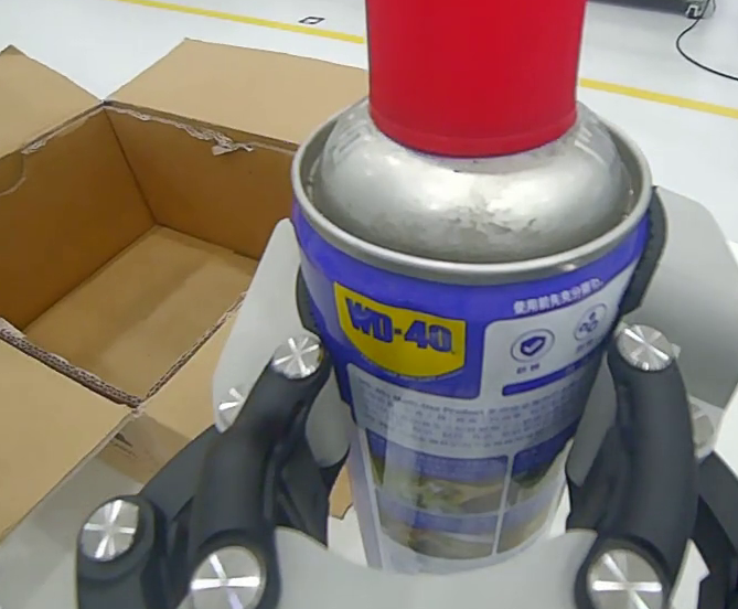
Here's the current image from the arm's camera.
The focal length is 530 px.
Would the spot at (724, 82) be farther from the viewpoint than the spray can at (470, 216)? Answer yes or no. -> Yes
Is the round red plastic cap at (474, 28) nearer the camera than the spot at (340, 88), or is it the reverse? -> The round red plastic cap at (474, 28)
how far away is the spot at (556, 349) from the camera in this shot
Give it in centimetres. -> 8.3 cm
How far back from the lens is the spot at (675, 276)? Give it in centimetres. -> 8.6 cm
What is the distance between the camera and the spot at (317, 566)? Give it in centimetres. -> 6.6 cm
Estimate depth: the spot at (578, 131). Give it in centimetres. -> 7.9 cm
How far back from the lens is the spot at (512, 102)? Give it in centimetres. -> 6.8 cm
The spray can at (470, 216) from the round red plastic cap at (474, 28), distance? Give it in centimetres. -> 2.5 cm
